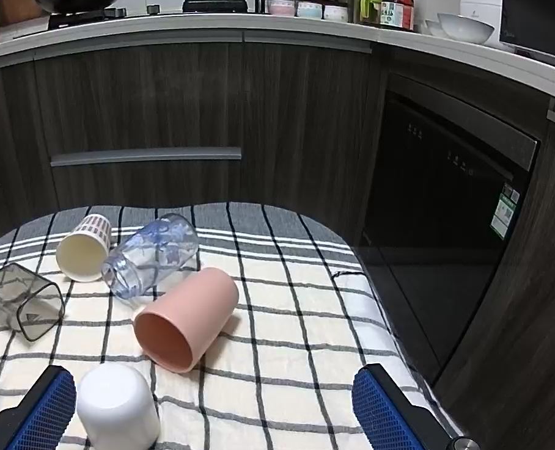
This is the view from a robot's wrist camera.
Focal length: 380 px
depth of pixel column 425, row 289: 81.9 cm
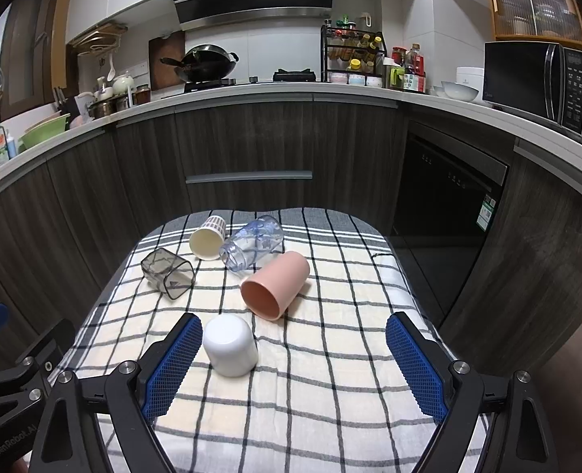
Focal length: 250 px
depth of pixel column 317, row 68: 124.7 cm
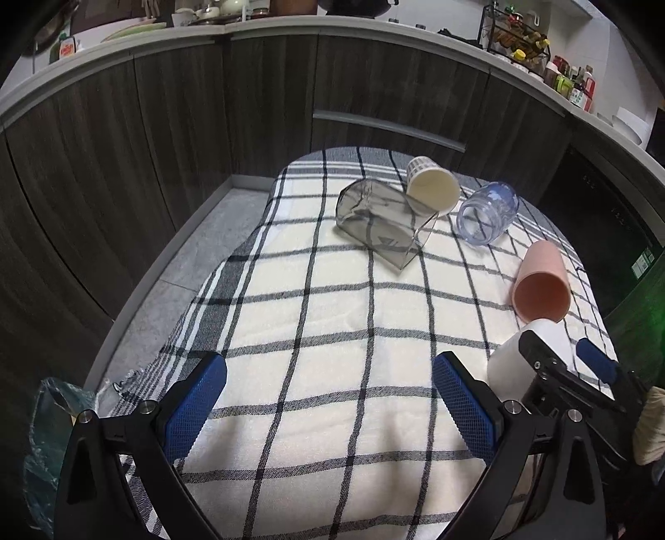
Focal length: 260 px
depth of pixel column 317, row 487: 12.8 cm
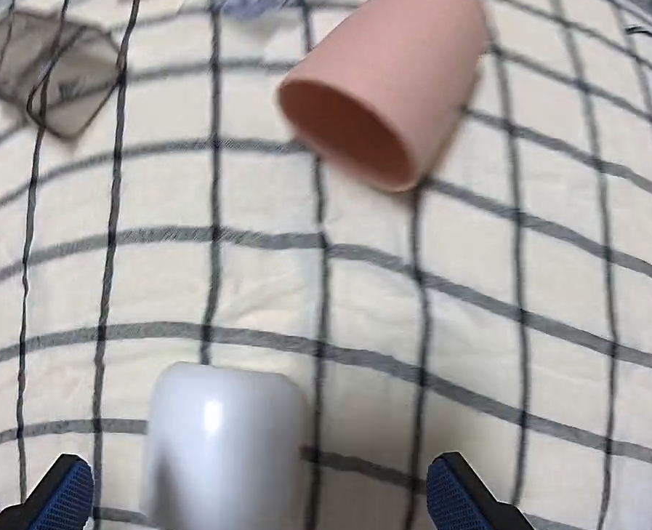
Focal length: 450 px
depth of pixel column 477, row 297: 21.4 cm
